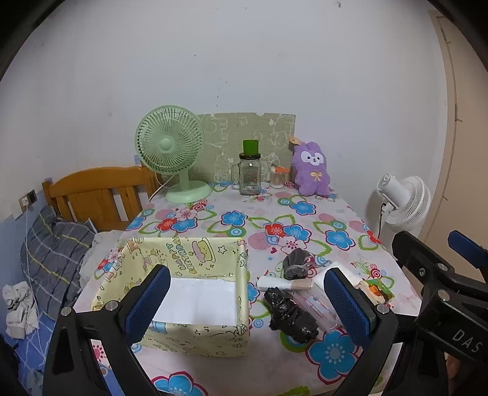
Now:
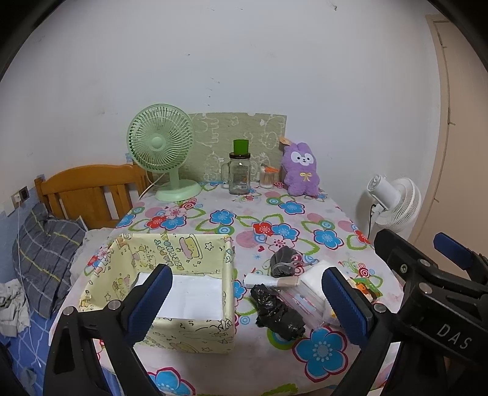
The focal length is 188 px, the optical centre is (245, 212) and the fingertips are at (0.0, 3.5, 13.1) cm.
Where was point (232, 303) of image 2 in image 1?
[247, 307]
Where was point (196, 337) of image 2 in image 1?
[211, 342]
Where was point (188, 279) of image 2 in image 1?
[201, 282]
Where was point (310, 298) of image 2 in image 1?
[323, 301]
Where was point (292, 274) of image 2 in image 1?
[305, 277]
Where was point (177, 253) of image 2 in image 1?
[189, 257]
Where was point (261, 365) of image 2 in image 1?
[274, 367]
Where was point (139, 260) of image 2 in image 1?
[151, 264]
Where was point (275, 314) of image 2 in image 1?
[288, 317]
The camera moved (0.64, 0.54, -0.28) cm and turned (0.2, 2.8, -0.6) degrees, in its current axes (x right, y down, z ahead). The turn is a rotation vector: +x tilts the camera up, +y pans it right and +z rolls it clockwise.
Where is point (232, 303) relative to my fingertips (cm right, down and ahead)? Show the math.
Same point in image 1: (247, 307)
Lens distortion: small
Without the rotation = (247, 307) rotated by (-0.2, -2.8, 0.6) degrees = (237, 308)
Disparity in x = 237 - 232 = 5 px, too small to triangulate
Estimated depth: about 18.2 cm
Right of the camera: about -1.4 cm
Down from the camera: about 9.6 cm
Offset = (right, down, depth) - fingertips = (-1.4, 9.6, 18.2) - (0.0, 3.5, 13.1) = (-1.4, 6.1, 5.1) cm
Between the fingers? no
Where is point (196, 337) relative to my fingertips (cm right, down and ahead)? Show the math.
Same point in image 1: (211, 342)
Lens distortion: too large to triangulate
Estimated depth: about 16.9 cm
Right of the camera: about -5.4 cm
Down from the camera: about 13.7 cm
Offset = (right, down, depth) - fingertips = (-5.4, 13.7, 16.9) - (0.0, 3.5, 13.1) = (-5.4, 10.2, 3.8) cm
Between the fingers? no
